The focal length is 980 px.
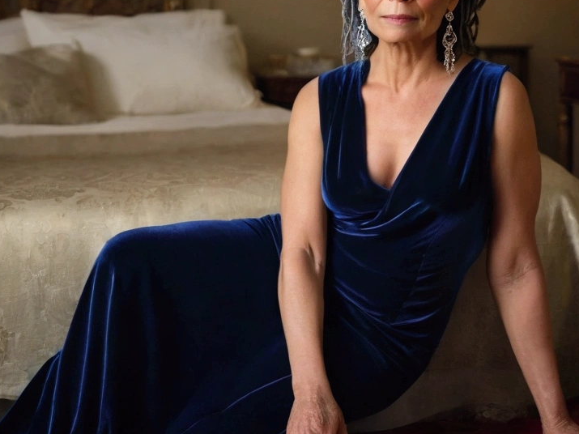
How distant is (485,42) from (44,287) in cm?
371

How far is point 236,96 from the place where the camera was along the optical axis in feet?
13.3

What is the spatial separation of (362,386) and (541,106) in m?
3.80

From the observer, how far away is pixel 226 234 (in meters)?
2.10

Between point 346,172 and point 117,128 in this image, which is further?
point 117,128

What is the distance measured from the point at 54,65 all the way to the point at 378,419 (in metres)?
2.09

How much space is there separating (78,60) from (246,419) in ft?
7.69

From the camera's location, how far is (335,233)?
2.02 meters

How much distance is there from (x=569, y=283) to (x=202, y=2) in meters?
2.94

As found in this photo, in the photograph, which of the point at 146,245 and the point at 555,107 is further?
the point at 555,107

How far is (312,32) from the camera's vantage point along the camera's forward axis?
16.6 feet

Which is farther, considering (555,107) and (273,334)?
(555,107)

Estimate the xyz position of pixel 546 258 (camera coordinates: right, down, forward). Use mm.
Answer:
(625, 101, 2375)

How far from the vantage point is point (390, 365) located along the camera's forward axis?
6.55 feet

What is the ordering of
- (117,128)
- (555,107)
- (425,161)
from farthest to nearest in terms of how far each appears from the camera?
(555,107)
(117,128)
(425,161)

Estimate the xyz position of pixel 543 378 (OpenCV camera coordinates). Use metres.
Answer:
(0.52, 0.33, 2.01)

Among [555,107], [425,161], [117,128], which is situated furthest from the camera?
[555,107]

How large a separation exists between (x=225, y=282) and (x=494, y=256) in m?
0.56

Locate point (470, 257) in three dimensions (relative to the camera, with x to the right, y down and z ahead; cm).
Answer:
(37, 8, 202)

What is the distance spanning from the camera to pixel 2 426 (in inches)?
81.9

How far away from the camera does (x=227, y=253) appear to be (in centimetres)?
207

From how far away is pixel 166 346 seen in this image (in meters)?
2.00

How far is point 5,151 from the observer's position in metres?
3.09
